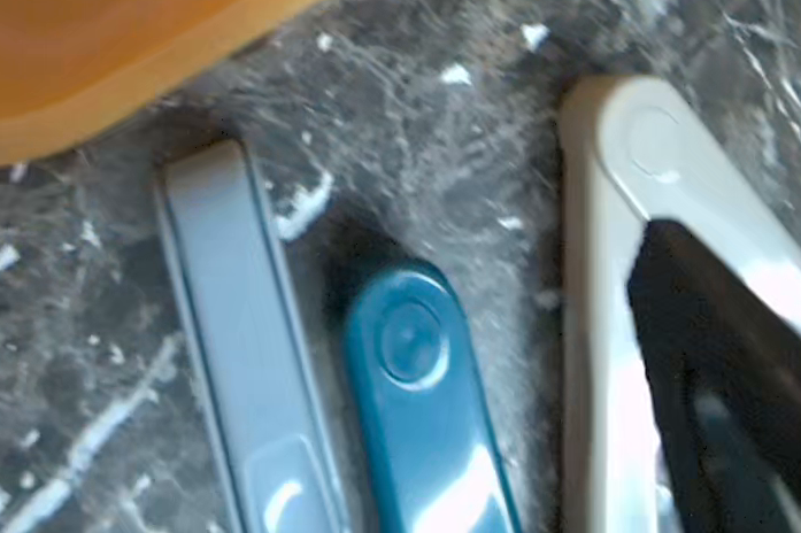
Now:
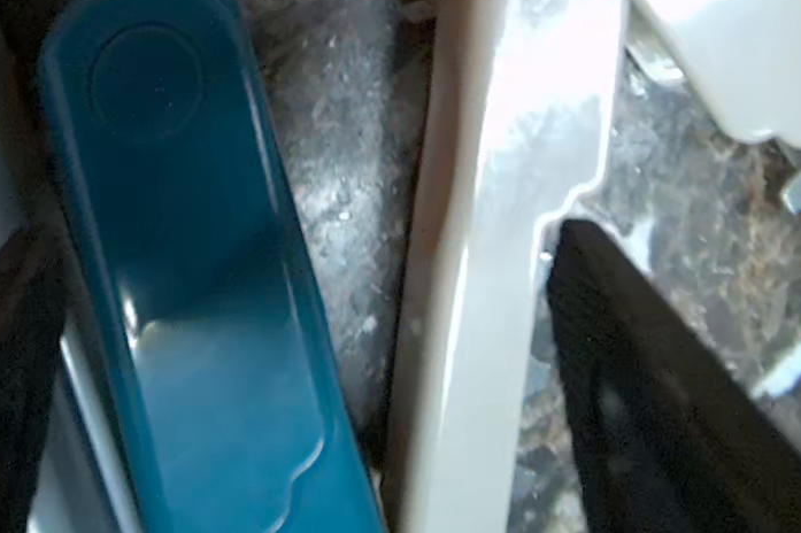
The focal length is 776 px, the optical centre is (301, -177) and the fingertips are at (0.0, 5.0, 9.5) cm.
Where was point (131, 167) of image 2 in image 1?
[407, 404]
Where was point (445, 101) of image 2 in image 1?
[578, 373]
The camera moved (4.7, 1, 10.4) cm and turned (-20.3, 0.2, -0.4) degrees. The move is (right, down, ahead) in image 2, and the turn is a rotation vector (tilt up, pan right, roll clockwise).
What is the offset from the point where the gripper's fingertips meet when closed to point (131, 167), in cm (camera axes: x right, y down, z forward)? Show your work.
Same point in image 1: (407, 404)
Lens distortion: small
Without the rotation = (407, 404) rotated by (20.3, -0.2, 0.4) degrees = (384, 54)
Shift in x = 384 − 131 = 253 px
Pixels from centre = 384 − 301 = 83 px
Depth = (focal length × move right − pixels from centre × move ahead) / shift = (776 × 4.7 − 83 × 10.4) / 253 = (3647.2 − 863.2) / 253 = 2784 / 253 = 11.0 cm
Right of the camera ≈ -2.4 cm
Down from the camera ≈ 4.6 cm
From the fingertips = (right, down, depth) − fingertips = (-2.4, 4.6, 11.0) − (0.0, 5.0, 9.5) = (-2.4, -0.4, 1.5) cm
Between the fingers? no
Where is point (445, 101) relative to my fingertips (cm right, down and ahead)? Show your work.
Same point in image 1: (578, 373)
Lens distortion: small, but non-square pixels can throw off triangulation
Depth ≈ 13.1 cm
Right of the camera ≈ 2.4 cm
Down from the camera ≈ 4.4 cm
From the fingertips = (right, down, depth) − fingertips = (2.4, 4.4, 13.1) − (0.0, 5.0, 9.5) = (2.4, -0.6, 3.6) cm
Between the fingers? no
